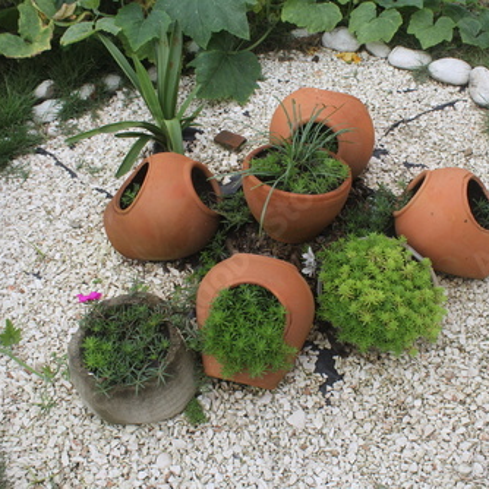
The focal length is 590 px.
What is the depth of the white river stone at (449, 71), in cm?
334.2
